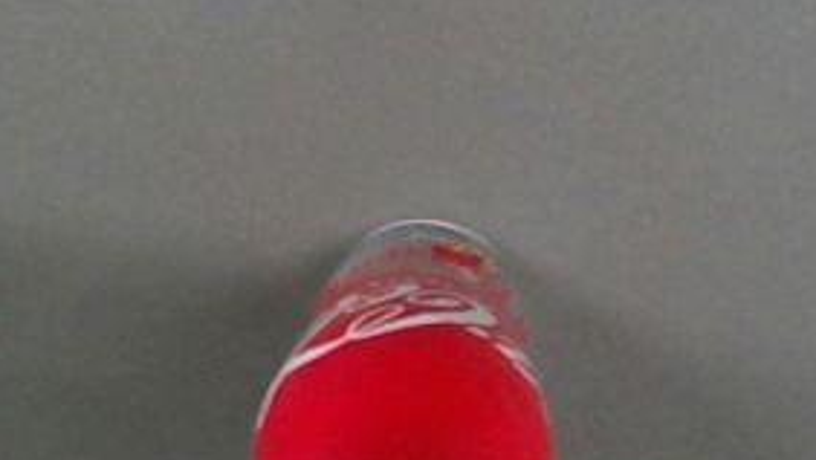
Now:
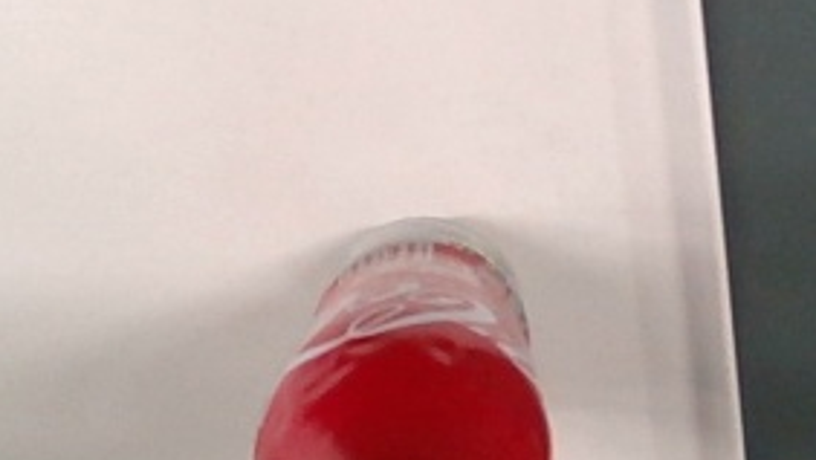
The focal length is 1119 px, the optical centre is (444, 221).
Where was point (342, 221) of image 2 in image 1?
out of view
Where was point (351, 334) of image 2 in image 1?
moved
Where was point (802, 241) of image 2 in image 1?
out of view
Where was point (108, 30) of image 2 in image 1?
out of view
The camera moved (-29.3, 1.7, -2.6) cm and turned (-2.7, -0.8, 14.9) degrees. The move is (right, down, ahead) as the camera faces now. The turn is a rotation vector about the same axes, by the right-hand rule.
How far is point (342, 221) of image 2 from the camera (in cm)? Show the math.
Same point in image 1: out of view, so can't triangulate
Depth by eye ≈ 30.8 cm
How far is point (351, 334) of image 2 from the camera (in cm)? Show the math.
Same point in image 1: it moved, so can't triangulate
Depth by eye ≈ 19.0 cm
